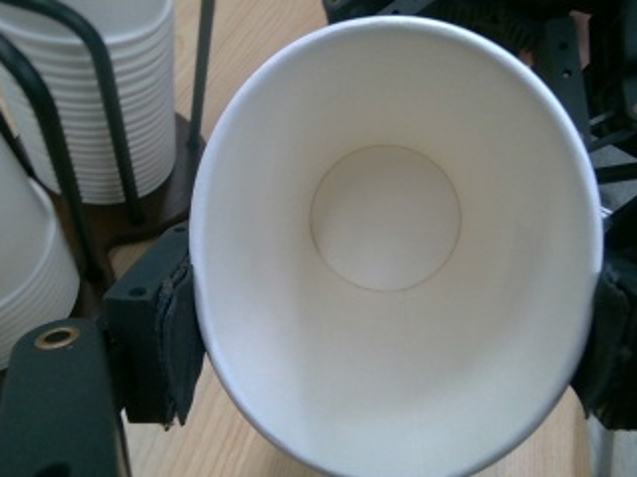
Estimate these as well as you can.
Would you say the spot at (297, 156) or the spot at (430, 213) is farther from the camera? -> the spot at (430, 213)
Estimate depth: the cup at pixel (395, 233). -> 14.0 centimetres
How far off is the spot at (293, 205) from whoever took this picture? -> 12.5 centimetres
whether the spot at (407, 315) is farther from the viewer than the spot at (186, 348)
Write 1 for yes and 0 for no. -> 1
Let me know the depth of the spot at (632, 269). -> 7.7 centimetres
